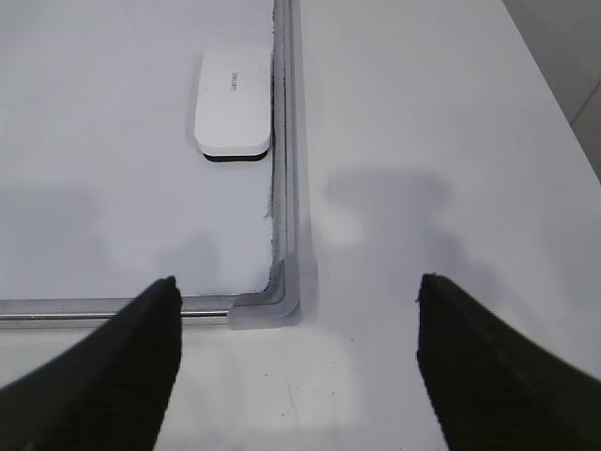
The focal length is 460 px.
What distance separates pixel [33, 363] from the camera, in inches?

11.4 inches

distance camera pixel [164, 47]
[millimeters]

476 millimeters

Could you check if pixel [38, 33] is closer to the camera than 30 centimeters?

no

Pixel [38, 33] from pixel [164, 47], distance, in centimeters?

13.6 centimeters

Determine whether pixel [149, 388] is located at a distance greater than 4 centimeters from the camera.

yes

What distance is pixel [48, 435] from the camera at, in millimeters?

61 millimeters

